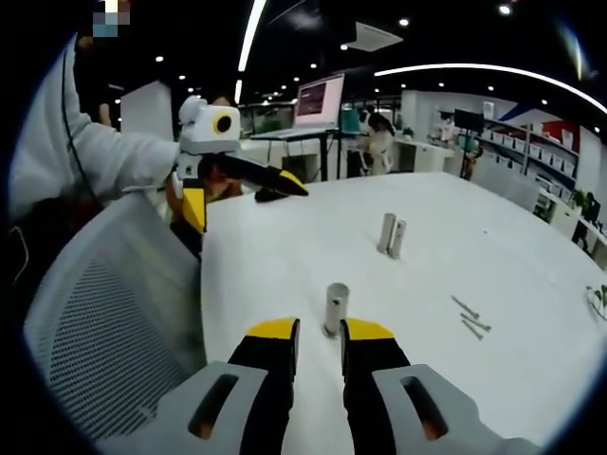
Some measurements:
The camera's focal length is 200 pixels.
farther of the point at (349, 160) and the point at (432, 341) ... point at (349, 160)
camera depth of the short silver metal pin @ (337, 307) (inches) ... 6.4
